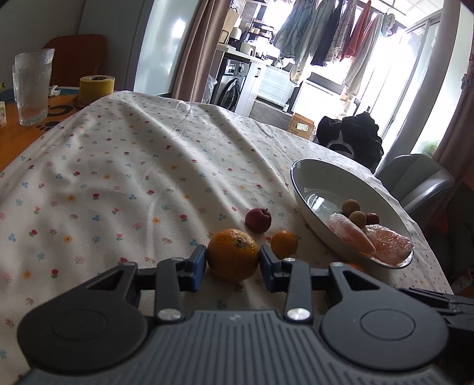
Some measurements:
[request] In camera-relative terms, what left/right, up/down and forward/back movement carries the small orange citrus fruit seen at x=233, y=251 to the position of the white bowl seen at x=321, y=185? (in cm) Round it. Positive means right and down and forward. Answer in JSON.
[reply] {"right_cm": 13, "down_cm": -5, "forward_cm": 18}
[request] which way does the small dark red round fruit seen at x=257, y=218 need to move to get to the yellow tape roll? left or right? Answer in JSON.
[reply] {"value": "left"}
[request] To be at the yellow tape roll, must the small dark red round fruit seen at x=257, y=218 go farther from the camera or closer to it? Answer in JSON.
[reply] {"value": "farther"}
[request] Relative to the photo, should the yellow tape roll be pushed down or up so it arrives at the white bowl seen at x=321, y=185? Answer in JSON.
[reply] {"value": "down"}
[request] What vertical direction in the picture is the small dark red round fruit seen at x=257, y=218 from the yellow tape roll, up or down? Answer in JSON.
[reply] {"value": "down"}
